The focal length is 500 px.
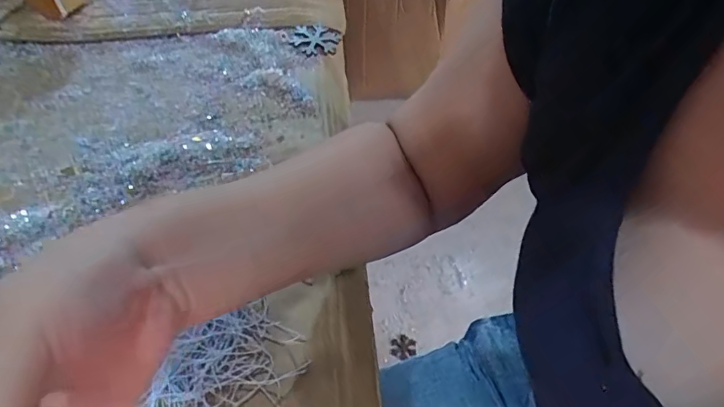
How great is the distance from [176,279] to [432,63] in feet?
4.770

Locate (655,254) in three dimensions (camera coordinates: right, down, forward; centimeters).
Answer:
(11.7, 2.0, 19.9)

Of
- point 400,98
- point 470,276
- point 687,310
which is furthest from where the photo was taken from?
point 400,98

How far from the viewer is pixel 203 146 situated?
443mm

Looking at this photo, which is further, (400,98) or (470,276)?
(400,98)

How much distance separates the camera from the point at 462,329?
1.144 metres

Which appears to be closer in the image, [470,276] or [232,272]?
[232,272]

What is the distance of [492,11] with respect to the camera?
1271mm

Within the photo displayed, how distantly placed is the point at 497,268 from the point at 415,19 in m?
0.736

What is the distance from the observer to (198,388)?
1.038 ft

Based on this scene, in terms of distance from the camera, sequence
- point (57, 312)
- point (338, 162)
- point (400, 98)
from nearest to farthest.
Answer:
point (57, 312) < point (338, 162) < point (400, 98)

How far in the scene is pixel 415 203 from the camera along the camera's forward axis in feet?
1.044

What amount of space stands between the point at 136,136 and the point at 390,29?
104.0 centimetres

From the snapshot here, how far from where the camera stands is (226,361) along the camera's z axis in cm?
32.7

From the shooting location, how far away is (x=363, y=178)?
0.313 metres

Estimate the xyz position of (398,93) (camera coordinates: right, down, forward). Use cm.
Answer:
(11.2, -33.7, 152.8)

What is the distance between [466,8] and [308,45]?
34.03 inches

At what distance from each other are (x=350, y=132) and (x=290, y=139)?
0.434 ft

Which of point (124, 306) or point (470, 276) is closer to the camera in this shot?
point (124, 306)

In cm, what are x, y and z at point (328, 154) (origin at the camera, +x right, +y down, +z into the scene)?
(-2.2, -3.2, 32.3)

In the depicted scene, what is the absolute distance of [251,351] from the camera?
1.094 feet

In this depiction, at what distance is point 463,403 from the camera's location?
0.420 metres

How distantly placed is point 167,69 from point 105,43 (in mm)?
90
